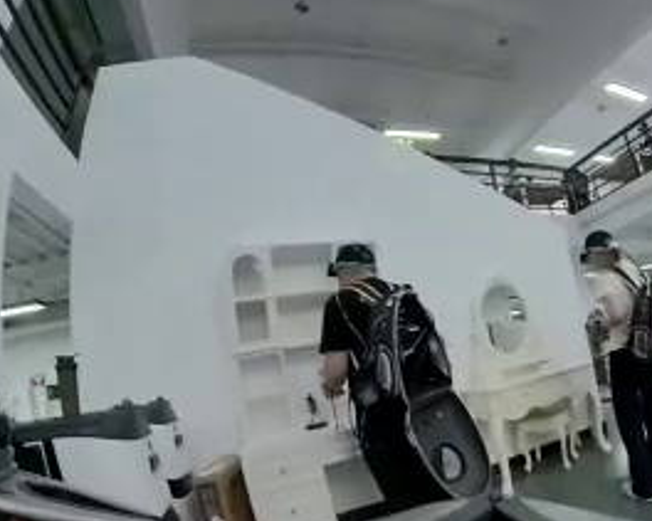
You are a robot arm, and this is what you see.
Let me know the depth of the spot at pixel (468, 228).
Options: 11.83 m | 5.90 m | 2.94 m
2.94 m
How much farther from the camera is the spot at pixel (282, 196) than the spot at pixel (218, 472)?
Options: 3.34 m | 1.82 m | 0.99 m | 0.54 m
0.99 m
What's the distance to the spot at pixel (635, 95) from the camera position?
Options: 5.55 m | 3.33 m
5.55 m
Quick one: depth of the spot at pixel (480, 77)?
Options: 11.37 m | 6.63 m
6.63 m
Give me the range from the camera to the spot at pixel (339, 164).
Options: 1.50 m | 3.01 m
3.01 m
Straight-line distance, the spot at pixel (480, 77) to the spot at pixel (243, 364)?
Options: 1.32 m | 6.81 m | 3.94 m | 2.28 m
6.81 m
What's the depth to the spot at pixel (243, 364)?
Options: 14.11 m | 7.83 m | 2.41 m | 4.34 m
2.41 m
